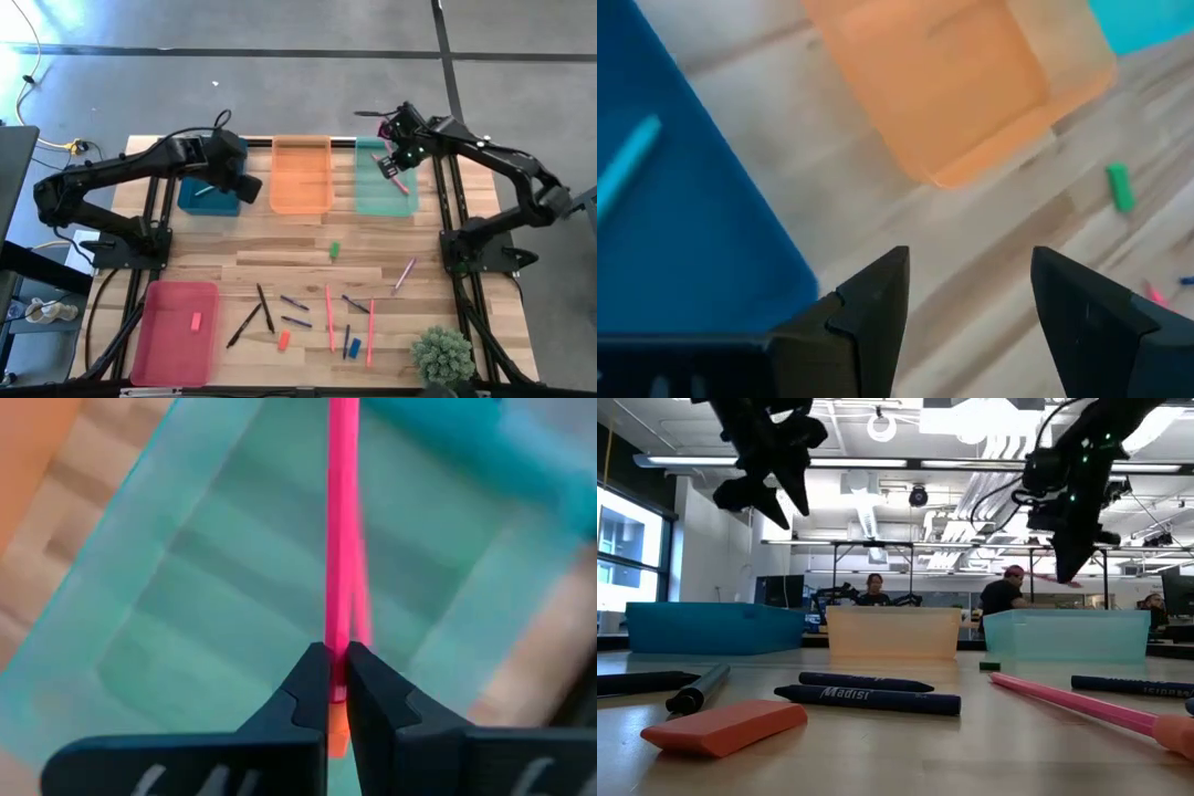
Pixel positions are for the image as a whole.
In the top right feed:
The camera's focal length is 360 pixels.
**Estimate how much forward motion is left before the fingertips draw even with the light blue stick seen at 620,171.**
4.5 in.

**hmm, the light blue stick seen at 620,171... left of my hand or right?**
Left.

